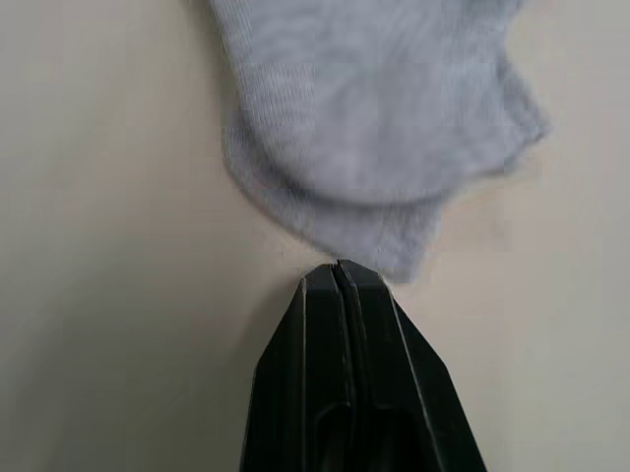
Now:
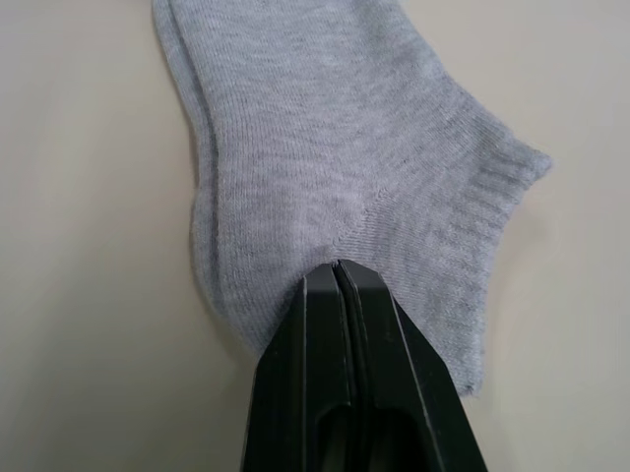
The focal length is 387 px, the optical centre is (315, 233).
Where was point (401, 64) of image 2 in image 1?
out of view
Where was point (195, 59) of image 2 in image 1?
out of view
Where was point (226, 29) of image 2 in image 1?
out of view
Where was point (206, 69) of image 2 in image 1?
out of view
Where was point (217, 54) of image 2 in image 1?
out of view
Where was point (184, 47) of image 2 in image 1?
out of view
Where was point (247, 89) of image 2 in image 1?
out of view
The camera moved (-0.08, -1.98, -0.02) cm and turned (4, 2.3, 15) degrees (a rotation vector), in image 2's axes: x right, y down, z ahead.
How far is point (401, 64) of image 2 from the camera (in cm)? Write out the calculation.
In image 1: out of view, so can't triangulate
Estimated depth: about 12.3 cm
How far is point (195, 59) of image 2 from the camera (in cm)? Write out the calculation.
In image 1: out of view, so can't triangulate
Estimated depth: about 11.7 cm
